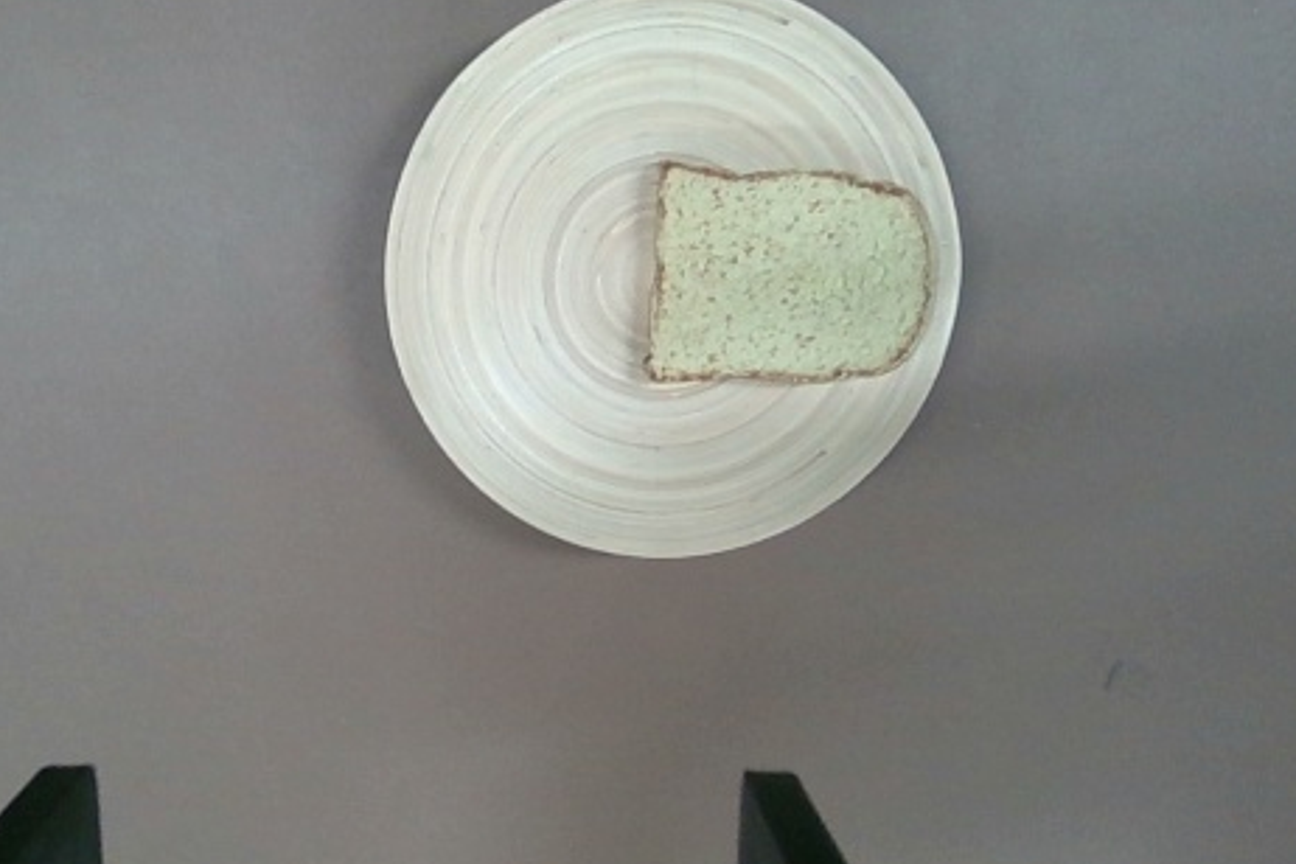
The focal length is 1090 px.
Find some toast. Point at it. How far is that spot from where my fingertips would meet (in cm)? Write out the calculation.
Where the fingertips would meet: at (420, 835), depth ~ 16.4 cm
Toast: at (789, 276), depth ~ 57.0 cm
Forward = object depth - fingertip depth = 57.0 - 16.4 = 40.6 cm
Right of the fingertips ~ 16.8 cm
Down from the fingertips ~ -14.0 cm
Total distance = sqrt(forward**2 + right**2 + down**2) = sqrt(40.6**2 + 16.8**2 + (-14.0)**2) = 46.1 cm
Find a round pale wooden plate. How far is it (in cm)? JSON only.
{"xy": [520, 301], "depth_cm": 59.3}
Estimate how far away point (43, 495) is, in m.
0.629
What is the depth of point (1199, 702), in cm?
65.1
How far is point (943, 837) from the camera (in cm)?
66.5
